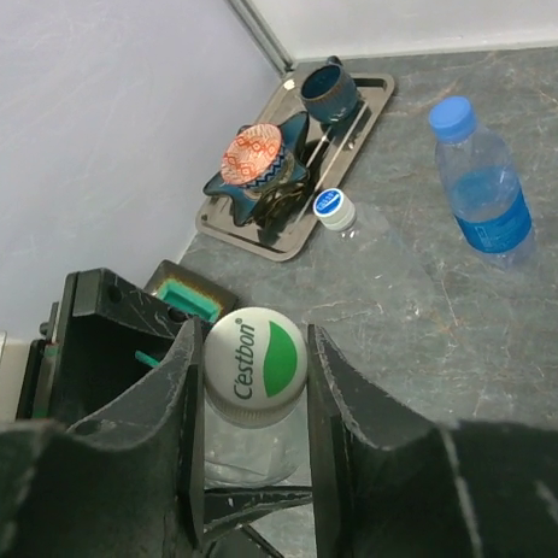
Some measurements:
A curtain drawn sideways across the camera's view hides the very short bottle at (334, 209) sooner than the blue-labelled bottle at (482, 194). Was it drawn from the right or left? Left
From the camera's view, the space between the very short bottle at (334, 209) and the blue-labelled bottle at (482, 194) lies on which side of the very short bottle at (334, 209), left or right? Right
